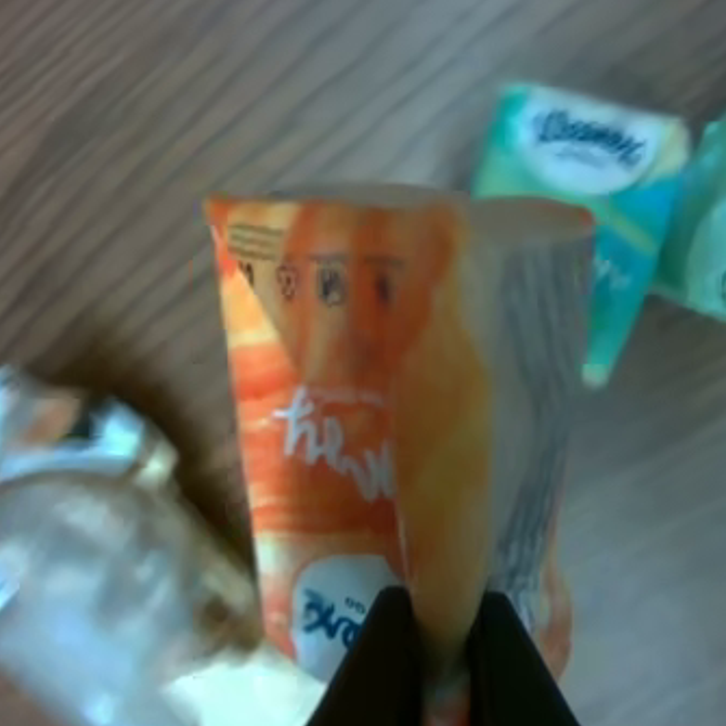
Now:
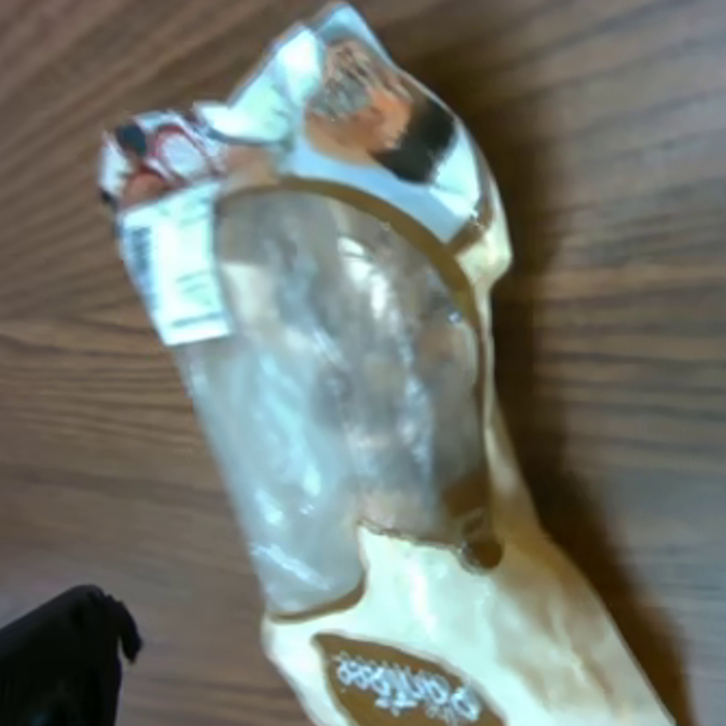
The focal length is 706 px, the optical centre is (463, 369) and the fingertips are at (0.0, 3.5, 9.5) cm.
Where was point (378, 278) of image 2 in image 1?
[92, 516]
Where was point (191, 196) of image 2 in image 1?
out of view
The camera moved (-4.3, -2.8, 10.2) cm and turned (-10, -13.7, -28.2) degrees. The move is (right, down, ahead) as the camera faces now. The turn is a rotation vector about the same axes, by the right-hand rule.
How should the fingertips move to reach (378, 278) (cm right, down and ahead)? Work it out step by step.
Same point in image 1: (92, 516)
Lens distortion: too large to triangulate
Depth ≈ 15.1 cm
Right of the camera = (x - centre x) · depth / focal length = (378 - 463) · 15.1 / 706 = -1.8 cm
Down from the camera = (y - centre y) · depth / focal length = (278 - 369) · 15.1 / 706 = -1.9 cm
Offset = (right, down, depth) - fingertips = (-1.8, -1.9, 15.1) - (0.0, 3.5, 9.5) = (-1.8, -5.4, 5.6) cm
If I closed now, would that point be between the fingertips? no
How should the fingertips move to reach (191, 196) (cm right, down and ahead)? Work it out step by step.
Same point in image 1: out of view, so can't triangulate
Depth ≈ 17.6 cm
Right of the camera = (x - centre x) · depth / focal length = (191 - 463) · 17.6 / 706 = -6.8 cm
Down from the camera = (y - centre y) · depth / focal length = (196 - 369) · 17.6 / 706 = -4.3 cm
Offset = (right, down, depth) - fingertips = (-6.8, -4.3, 17.6) - (0.0, 3.5, 9.5) = (-6.8, -7.8, 8.1) cm
If I closed now, would that point be between the fingertips? no
